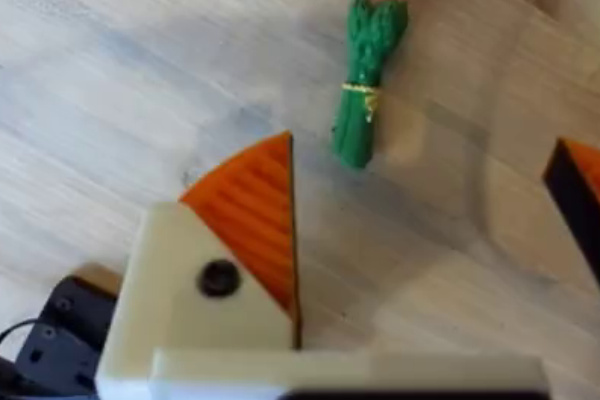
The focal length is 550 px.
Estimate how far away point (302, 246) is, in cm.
35.5
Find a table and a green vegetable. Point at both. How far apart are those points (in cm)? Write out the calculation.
Table: pixel (5, 70), depth ≈ 33.3 cm
Green vegetable: pixel (365, 79), depth ≈ 33.2 cm
Gap in the image plane ≈ 21.8 cm
Depth gap = 33.3 - 33.2 = 0.1 cm
Distance = √(gap in the image plane² + depth gap²) = √(21.8² + 0.1²) = 21.8 cm
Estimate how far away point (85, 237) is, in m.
0.346
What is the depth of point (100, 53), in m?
0.336
